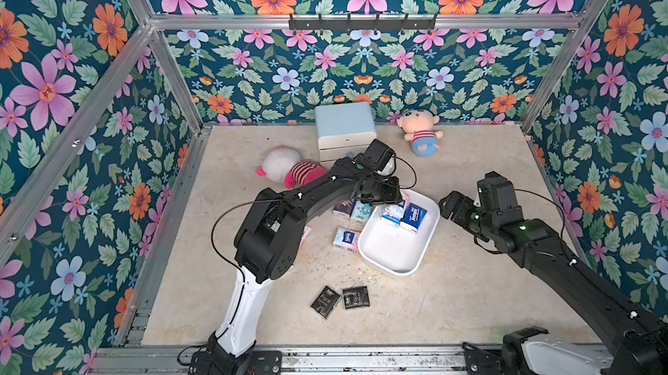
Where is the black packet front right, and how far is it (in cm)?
(354, 297), 83.3 cm
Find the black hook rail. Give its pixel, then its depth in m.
(320, 25), 0.939 m
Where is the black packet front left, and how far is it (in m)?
(327, 298), 0.830 m
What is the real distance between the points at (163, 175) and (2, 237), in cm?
55.1
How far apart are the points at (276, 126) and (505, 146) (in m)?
0.804
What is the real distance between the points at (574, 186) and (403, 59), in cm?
63.7
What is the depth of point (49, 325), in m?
0.666
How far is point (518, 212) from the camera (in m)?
0.645
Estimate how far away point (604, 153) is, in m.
0.906
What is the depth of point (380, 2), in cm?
92.5
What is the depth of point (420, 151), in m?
1.093
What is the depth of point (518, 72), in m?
1.103
